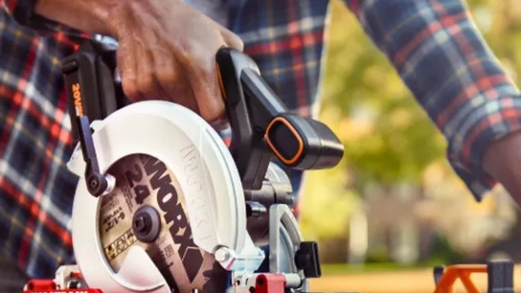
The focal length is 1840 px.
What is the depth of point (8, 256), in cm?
221.2
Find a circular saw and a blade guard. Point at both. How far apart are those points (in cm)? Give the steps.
Circular saw: pixel (186, 194), depth ≈ 182.4 cm
Blade guard: pixel (190, 171), depth ≈ 182.4 cm
Difference in the image plane ≈ 2.3 cm
Depth difference = 182.4 − 182.4 = 0.0 cm
Distance = √(difference in the image plane² + depth difference²) = √(2.3² + 0.0²) = 2.3 cm
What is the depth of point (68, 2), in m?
2.045
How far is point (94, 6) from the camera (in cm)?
201.7
